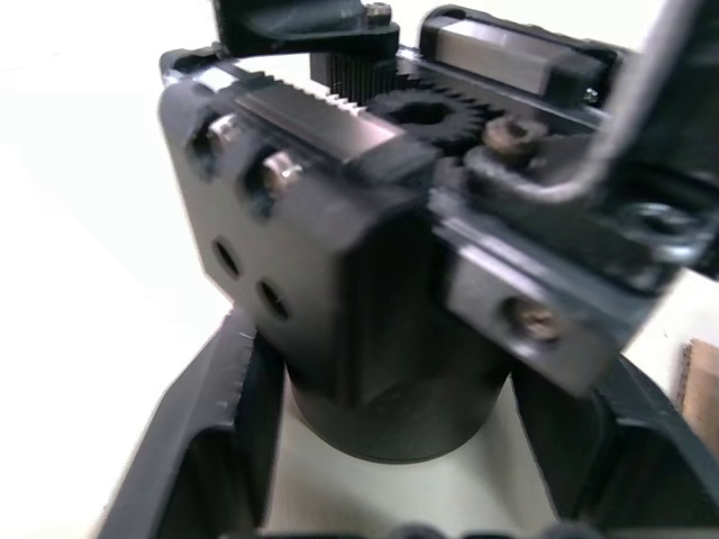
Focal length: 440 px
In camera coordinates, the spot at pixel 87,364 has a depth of 100 millimetres.
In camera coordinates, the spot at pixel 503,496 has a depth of 84 millimetres.
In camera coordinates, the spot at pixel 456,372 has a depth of 68 millimetres.
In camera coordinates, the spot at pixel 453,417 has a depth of 78 millimetres.
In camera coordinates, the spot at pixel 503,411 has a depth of 96 millimetres.
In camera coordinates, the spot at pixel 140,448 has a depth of 56 millimetres.
